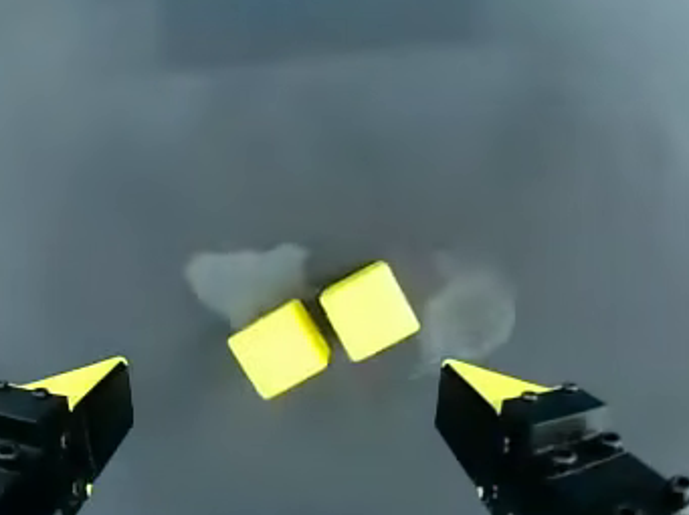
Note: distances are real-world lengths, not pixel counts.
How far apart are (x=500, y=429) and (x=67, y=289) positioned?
0.724ft

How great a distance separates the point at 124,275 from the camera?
7.88 inches

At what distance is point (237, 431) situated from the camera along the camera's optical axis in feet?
0.660

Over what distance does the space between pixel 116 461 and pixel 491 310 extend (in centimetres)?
22.2

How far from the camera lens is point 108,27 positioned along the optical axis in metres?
0.198

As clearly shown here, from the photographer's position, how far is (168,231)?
19.9cm

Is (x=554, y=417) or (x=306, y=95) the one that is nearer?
(x=554, y=417)

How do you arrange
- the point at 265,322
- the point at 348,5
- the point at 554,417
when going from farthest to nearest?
the point at 348,5 > the point at 265,322 > the point at 554,417

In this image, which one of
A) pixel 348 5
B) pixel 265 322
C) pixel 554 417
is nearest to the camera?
pixel 554 417

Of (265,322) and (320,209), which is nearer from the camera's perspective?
(265,322)

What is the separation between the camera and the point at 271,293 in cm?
19.9

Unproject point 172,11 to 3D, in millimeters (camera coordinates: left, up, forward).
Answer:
(94, 139, 197)

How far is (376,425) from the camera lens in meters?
0.200

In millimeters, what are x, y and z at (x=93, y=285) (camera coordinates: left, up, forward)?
(133, -18, 201)

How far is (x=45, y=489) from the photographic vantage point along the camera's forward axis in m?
0.060

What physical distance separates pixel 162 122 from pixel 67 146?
0.209 feet

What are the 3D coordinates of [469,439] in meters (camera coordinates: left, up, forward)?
(-0.034, -0.049, 0.103)

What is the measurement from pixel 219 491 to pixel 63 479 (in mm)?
156

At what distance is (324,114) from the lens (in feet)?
0.646

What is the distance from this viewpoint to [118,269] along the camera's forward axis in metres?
0.200

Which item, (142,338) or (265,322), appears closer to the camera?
(265,322)

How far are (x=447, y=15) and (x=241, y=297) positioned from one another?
180mm

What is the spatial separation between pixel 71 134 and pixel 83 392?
0.178 metres
